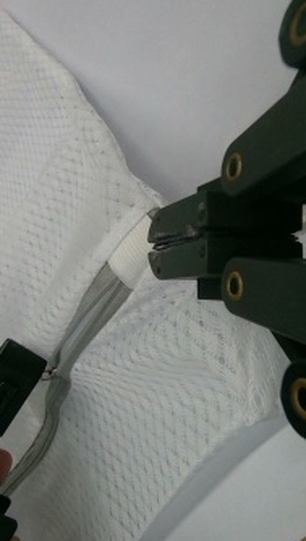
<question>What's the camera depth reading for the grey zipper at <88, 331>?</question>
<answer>about 21.0cm</answer>
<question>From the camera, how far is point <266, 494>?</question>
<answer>about 14.2cm</answer>
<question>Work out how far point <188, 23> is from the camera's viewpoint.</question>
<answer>about 17.1cm</answer>
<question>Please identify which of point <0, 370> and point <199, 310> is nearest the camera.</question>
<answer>point <199, 310></answer>
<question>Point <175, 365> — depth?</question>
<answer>about 16.5cm</answer>
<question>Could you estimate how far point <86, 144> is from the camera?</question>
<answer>about 20.9cm</answer>
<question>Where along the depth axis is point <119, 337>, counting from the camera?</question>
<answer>about 18.7cm</answer>
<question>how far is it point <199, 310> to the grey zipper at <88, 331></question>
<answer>about 8.7cm</answer>
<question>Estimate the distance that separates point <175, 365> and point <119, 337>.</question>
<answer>about 3.7cm</answer>
